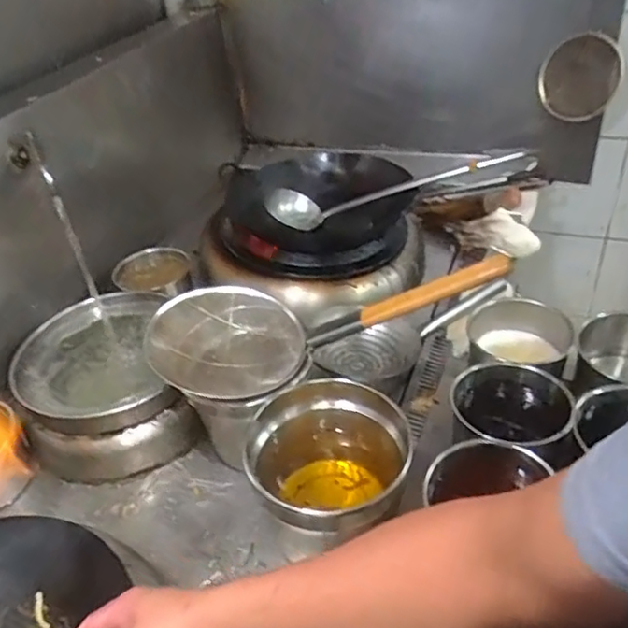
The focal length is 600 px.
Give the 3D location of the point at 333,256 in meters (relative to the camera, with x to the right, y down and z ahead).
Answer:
(0.042, -0.125, 1.307)

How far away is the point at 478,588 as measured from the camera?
1.389ft

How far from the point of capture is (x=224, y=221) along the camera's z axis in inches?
51.60

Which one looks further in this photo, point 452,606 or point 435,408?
point 435,408

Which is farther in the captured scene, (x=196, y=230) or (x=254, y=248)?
(x=196, y=230)

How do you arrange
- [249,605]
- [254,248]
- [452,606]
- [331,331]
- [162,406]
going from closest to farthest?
[452,606], [249,605], [331,331], [162,406], [254,248]

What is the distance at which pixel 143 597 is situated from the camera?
0.547 meters

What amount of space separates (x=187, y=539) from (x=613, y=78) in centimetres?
132.4

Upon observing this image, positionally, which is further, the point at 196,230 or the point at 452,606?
the point at 196,230

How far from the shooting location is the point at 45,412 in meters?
1.005

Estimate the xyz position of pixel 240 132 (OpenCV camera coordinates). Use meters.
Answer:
(-0.231, -0.571, 1.891)

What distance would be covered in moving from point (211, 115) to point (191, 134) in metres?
0.083

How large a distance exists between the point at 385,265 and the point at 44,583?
0.872 metres

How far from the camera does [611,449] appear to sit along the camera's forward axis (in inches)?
13.47

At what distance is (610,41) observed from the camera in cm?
127.1

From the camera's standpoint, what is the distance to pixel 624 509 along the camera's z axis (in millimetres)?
309

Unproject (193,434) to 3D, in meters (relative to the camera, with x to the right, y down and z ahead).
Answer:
(-0.214, 0.214, 1.070)

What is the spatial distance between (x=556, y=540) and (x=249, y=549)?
2.076 ft

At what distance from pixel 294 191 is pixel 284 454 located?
0.709 metres

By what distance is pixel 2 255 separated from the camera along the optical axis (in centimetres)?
122.1

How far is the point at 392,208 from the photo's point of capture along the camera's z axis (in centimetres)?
140.0

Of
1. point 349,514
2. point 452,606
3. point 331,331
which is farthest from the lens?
point 331,331

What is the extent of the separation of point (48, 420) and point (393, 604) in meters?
0.747
